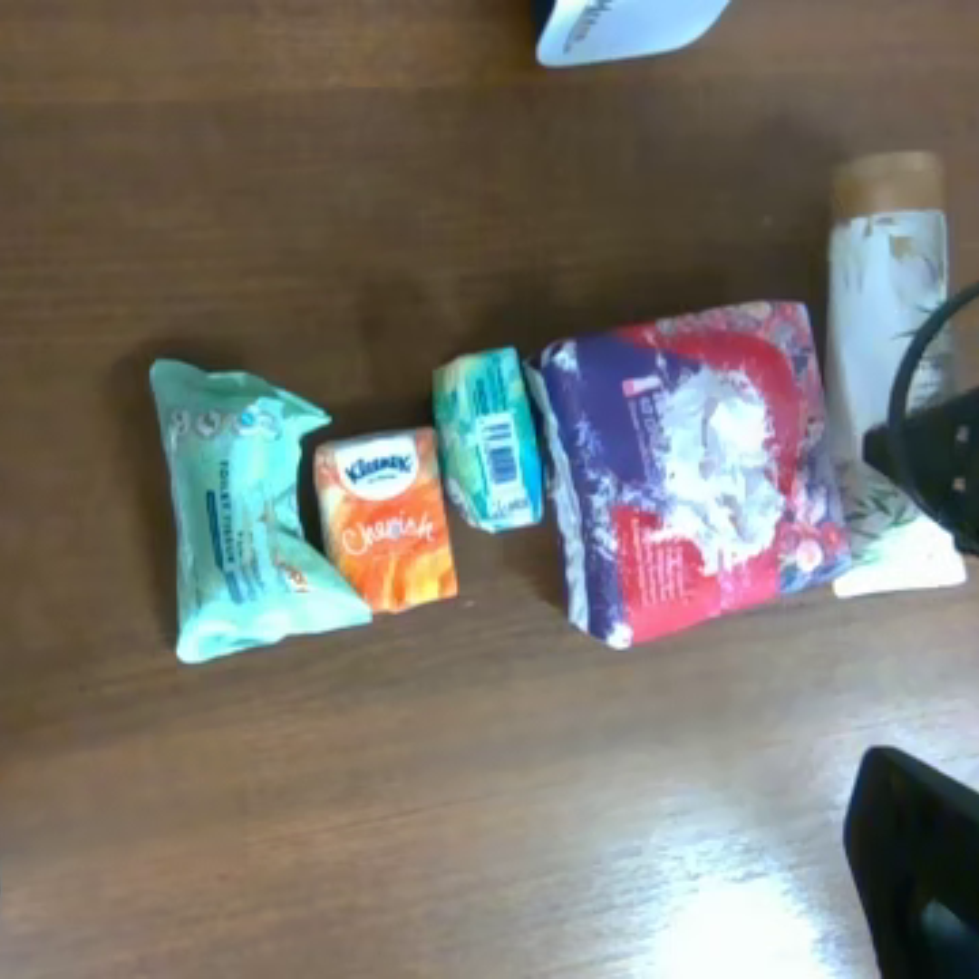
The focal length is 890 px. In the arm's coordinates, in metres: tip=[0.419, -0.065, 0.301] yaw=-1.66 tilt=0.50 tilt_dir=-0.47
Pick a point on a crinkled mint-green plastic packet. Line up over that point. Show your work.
Crinkled mint-green plastic packet: at (262, 588)
Where the gripper would land: (284, 577)
Offset right in the image ≈ -0.009 m
Offset up in the image ≈ -0.004 m
Image right, in the arm's axes = (cos(yaw), sin(yaw)) = (cos(-1.66), sin(-1.66)) = (-0.089, -0.996)
Image up, in the arm's axes = (-sin(yaw), cos(yaw)) = (0.996, -0.089)
Move = offset right × image right + offset up × image up = -0.009 × (-0.089, -0.996) + (-0.004) × (0.996, -0.089) = (-0.003, 0.009) m
Goal = tip + move = (0.419, -0.065) + (-0.003, 0.009) = (0.416, -0.056) m
Distance to move = √((-0.003)² + 0.009²) = 0.009 m
Lined up before the move (within 0.02 m)? 0.009 < 0.02, so yes
